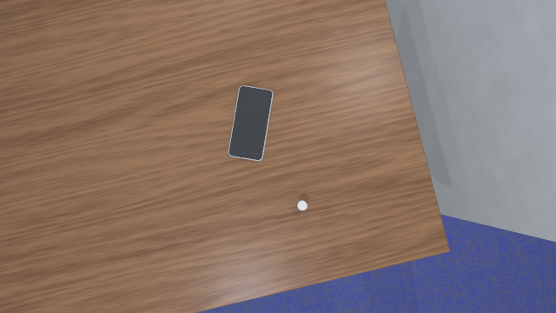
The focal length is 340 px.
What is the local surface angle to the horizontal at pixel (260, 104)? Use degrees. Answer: 0 degrees.
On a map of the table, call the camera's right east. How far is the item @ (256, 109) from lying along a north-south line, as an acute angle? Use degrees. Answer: 9 degrees.
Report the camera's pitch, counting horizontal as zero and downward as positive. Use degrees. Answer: 87 degrees.
